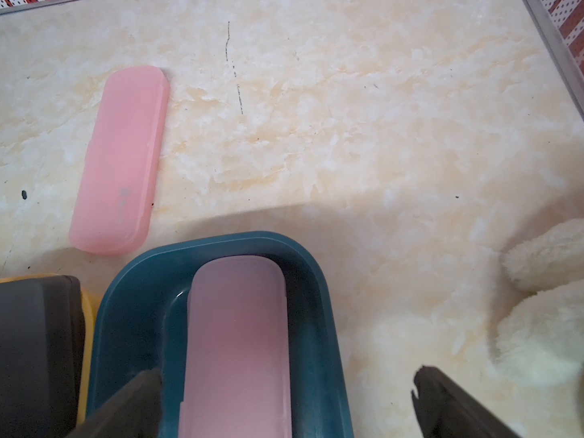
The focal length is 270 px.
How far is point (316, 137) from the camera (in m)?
0.304
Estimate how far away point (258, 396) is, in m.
0.196
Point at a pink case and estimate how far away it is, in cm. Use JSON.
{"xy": [111, 214], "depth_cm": 28.0}
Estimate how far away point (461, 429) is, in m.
0.077
